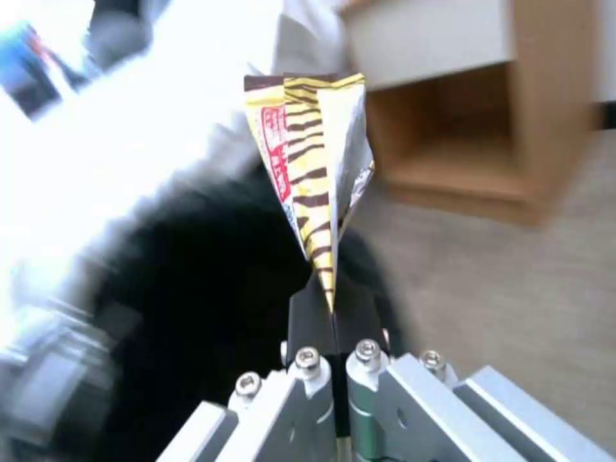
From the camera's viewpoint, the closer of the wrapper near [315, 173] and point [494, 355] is the wrapper near [315, 173].
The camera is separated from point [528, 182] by 23.3 in.
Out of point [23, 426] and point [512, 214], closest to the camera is point [23, 426].
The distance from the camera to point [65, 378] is 8.4 in.
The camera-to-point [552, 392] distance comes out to 17.6 in.
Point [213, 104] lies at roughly 25.7 in from the camera.
